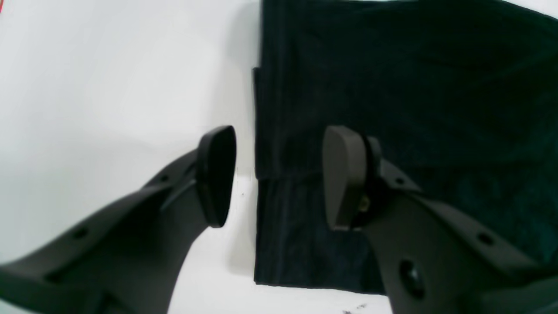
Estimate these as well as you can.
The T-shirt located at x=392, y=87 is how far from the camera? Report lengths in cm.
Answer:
20.8 centimetres.
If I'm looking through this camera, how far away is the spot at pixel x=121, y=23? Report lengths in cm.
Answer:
19.4 centimetres.
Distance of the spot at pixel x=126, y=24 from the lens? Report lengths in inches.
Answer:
7.6 inches.
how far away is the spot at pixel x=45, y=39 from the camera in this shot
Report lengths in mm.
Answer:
199 millimetres.
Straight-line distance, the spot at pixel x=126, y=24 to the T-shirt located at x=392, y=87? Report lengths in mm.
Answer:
232 millimetres.
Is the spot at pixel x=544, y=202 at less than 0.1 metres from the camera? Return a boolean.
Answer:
False
